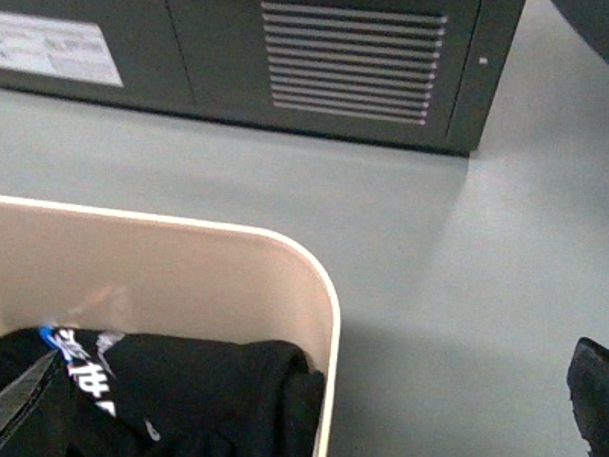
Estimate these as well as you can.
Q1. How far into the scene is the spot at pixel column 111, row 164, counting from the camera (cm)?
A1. 63.8 centimetres

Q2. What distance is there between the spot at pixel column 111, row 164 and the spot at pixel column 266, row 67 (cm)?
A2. 20.3 centimetres

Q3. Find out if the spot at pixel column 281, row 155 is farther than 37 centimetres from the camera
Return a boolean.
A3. True

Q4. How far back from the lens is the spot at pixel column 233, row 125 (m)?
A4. 0.665 metres

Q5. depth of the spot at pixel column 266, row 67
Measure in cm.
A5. 57.0 centimetres

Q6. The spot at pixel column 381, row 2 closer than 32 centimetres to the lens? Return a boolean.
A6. False

